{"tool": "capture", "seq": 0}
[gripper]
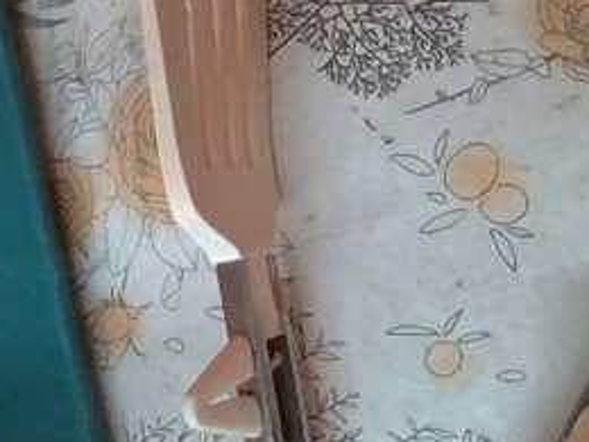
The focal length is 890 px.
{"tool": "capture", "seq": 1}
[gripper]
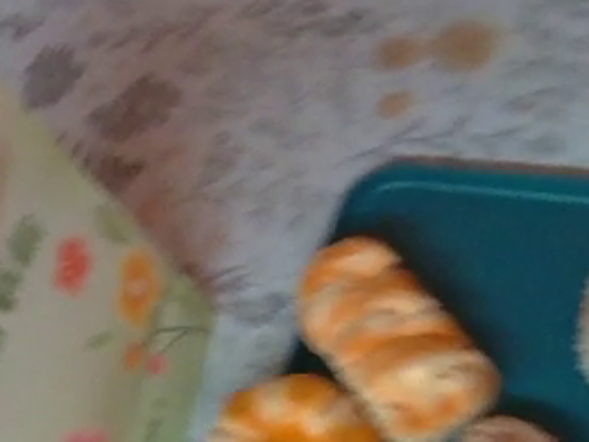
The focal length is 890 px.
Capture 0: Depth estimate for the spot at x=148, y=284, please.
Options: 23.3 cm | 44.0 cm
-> 23.3 cm
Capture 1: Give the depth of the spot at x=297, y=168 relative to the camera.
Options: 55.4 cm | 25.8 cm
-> 55.4 cm
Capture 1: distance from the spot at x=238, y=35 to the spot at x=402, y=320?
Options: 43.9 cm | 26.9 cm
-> 26.9 cm
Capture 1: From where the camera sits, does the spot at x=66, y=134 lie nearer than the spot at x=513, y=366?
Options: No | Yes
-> No
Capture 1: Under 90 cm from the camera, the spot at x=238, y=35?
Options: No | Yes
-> Yes
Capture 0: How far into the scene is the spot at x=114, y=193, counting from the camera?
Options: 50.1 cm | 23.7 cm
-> 23.7 cm
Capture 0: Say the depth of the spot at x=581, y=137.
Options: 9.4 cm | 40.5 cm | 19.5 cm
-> 19.5 cm
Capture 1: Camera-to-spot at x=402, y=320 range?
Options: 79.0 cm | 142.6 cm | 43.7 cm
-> 43.7 cm
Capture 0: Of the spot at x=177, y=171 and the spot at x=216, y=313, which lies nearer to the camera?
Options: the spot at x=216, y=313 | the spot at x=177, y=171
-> the spot at x=177, y=171
